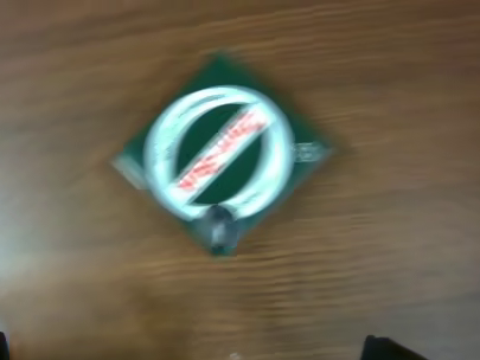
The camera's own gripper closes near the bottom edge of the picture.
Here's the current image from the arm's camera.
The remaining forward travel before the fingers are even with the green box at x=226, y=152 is 8.1 centimeters.
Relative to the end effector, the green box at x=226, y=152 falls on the right.
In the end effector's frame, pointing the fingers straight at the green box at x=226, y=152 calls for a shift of 1.2 centimeters to the right and 2.8 centimeters up.
